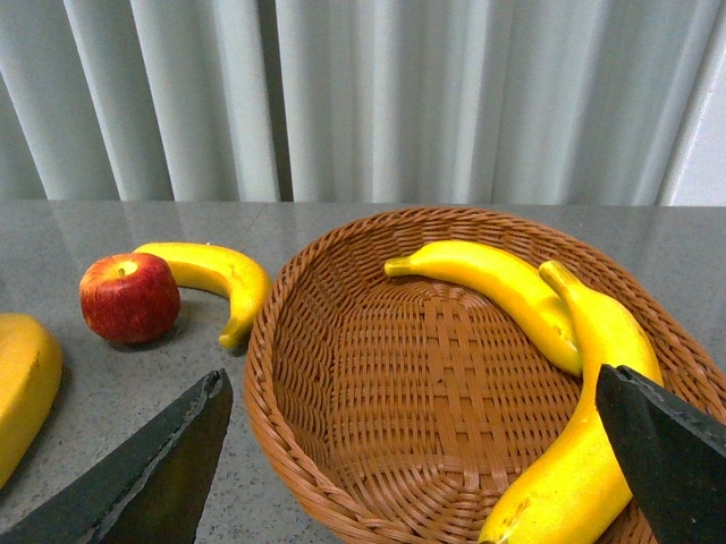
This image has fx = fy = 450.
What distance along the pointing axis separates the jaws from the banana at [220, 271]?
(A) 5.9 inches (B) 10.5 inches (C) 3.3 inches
(B) 10.5 inches
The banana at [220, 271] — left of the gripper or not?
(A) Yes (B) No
(A) Yes
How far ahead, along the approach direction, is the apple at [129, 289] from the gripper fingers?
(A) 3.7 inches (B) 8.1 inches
(B) 8.1 inches
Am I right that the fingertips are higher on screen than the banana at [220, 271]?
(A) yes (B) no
(B) no
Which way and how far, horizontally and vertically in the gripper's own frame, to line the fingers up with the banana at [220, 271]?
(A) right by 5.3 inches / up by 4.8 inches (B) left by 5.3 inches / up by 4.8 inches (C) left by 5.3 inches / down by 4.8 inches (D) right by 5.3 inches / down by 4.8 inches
(C) left by 5.3 inches / down by 4.8 inches
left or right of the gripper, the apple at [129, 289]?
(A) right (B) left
(B) left
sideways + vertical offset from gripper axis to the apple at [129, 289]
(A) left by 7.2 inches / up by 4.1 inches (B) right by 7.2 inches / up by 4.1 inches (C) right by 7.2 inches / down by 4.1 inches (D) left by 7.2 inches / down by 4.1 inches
(D) left by 7.2 inches / down by 4.1 inches
